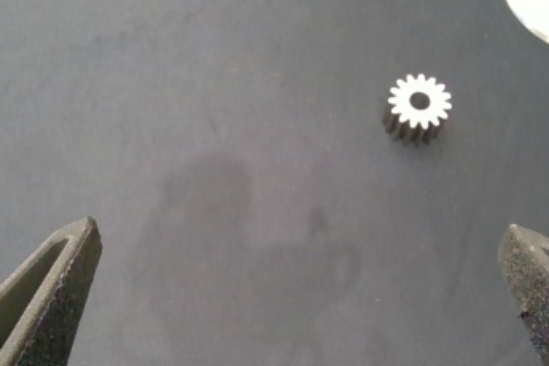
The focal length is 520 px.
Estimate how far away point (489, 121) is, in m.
0.374
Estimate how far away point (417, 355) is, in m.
0.332
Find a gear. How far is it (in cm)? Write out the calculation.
Position in the image: (419, 102)
Opposite edges: (406, 142), (427, 79)
Size in pixels = √((427 - 406)² + (142 - 79)²) = 66 px
Physical size ≈ 4.6 cm
Depth = focal length · physical size / size in pixels = 520 · 4.6 / 66 = 36.2 cm
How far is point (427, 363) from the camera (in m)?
0.331
